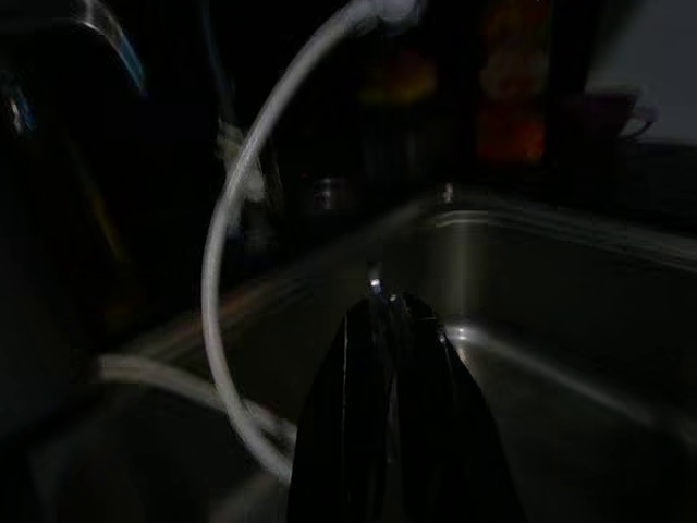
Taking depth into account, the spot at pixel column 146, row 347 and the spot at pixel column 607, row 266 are four hundred forty-nine millimetres apart.
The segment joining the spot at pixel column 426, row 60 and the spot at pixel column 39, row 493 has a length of five hundred fifty-five millimetres.
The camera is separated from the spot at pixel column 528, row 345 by five hundred fifty millimetres.
